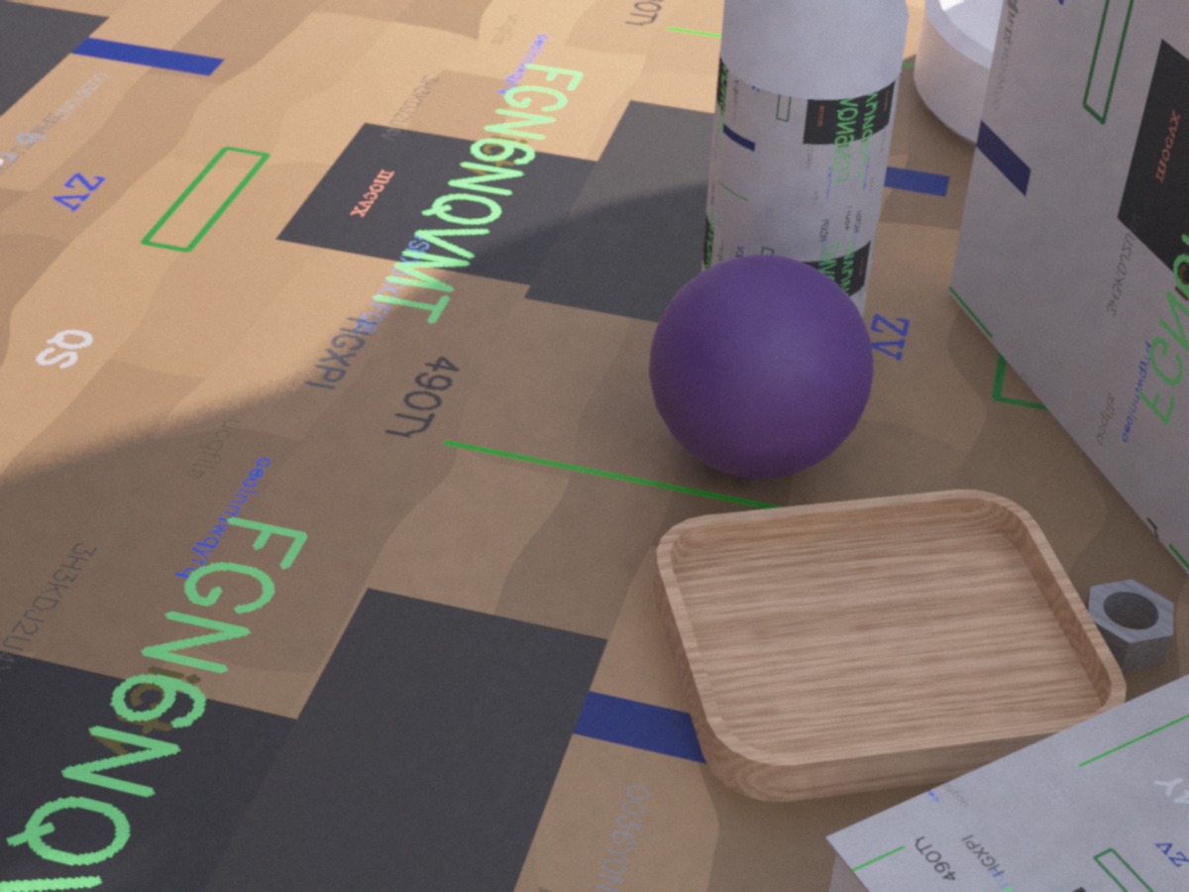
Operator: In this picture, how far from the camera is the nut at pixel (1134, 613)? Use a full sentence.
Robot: The nut at pixel (1134, 613) has a depth from the camera of 0.430m.
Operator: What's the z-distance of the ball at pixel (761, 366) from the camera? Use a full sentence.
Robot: The estimated depth of the ball at pixel (761, 366) from the camera is 0.432m.
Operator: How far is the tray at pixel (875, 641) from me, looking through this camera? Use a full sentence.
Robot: The estimated depth of the tray at pixel (875, 641) from the camera is 0.421m.
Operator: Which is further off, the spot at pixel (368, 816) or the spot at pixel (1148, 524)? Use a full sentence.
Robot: In this photo, of the spot at pixel (368, 816) and the spot at pixel (1148, 524), the more distant one is the spot at pixel (1148, 524).
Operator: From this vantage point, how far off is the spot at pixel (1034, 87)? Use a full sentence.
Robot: Seen from the camera, the spot at pixel (1034, 87) lies at a depth of 0.474m.
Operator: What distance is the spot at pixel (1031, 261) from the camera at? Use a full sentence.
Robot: The spot at pixel (1031, 261) lies at roughly 0.491m from the camera.
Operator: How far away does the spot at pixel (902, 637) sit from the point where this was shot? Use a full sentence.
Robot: The z-distance from the camera to the spot at pixel (902, 637) is 0.422m.
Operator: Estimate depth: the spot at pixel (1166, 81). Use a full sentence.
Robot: The distance between the lens and the spot at pixel (1166, 81) is 0.419m.
